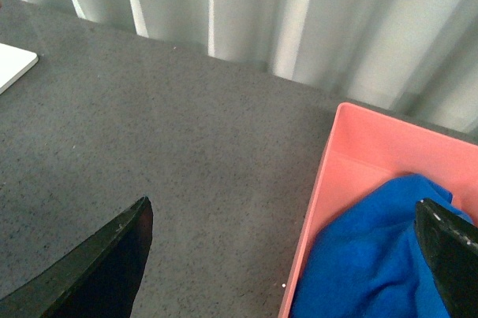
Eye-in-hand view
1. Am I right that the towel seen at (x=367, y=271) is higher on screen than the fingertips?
No.
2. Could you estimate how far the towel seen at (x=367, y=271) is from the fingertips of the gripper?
About 32.1 cm.
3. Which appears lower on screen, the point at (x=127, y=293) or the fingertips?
The point at (x=127, y=293).
